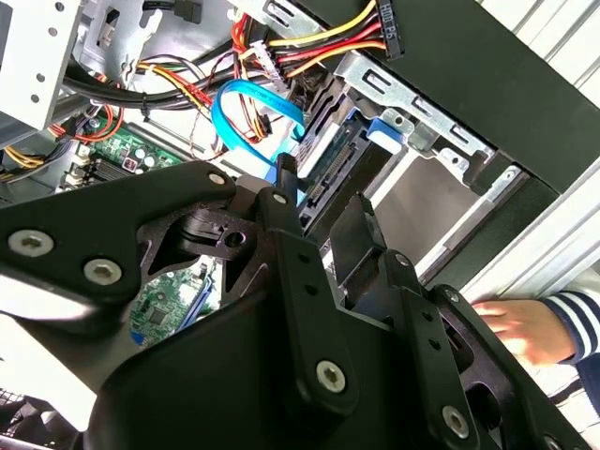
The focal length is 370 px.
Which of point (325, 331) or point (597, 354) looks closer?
point (325, 331)

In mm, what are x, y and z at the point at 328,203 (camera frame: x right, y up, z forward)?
(16, 10, 195)

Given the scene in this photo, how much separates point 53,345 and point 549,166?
0.625ft

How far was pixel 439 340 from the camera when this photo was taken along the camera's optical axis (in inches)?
3.57

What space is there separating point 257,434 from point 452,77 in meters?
0.142

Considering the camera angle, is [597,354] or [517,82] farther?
[597,354]

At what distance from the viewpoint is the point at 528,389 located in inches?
3.66

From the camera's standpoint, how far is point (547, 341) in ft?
1.299

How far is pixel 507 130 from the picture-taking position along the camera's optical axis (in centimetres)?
15.6

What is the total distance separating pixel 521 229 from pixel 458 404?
5.32 inches

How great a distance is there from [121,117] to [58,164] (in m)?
0.091

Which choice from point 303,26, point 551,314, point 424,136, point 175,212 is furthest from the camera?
point 551,314

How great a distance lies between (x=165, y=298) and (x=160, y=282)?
0.85 inches

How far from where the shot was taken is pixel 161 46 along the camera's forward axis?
0.289 meters

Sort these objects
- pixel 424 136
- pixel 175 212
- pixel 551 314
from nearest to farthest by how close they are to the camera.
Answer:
pixel 175 212
pixel 424 136
pixel 551 314

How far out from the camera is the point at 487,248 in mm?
185

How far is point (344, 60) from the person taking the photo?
0.146 metres

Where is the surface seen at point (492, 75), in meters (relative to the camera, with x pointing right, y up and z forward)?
(0.076, 0.058, 0.145)

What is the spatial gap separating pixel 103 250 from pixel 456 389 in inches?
3.01

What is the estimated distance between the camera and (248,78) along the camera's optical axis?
0.233m

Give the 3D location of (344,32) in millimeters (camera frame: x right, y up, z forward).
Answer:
(16, 68, 132)

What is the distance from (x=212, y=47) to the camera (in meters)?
0.291

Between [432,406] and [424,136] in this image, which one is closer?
[432,406]
